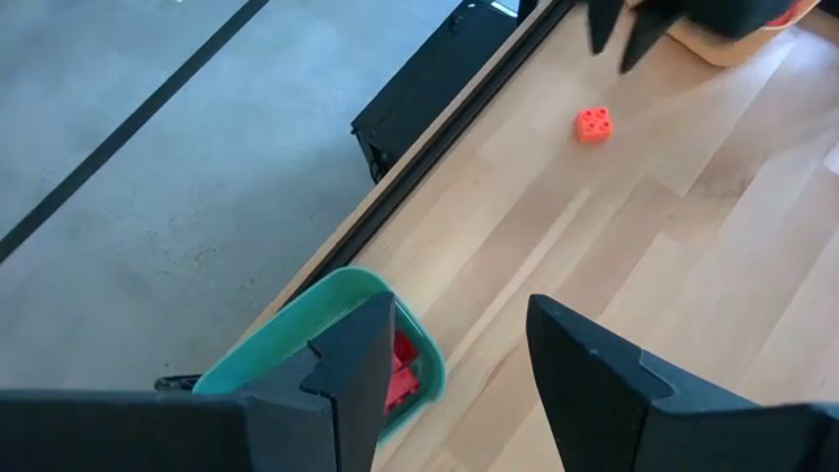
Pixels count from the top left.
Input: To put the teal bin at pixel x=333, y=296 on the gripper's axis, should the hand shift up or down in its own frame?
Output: down
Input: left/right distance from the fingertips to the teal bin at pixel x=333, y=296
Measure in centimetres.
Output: 10.0 cm left
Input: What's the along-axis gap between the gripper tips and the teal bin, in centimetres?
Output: approx. 27.8 cm
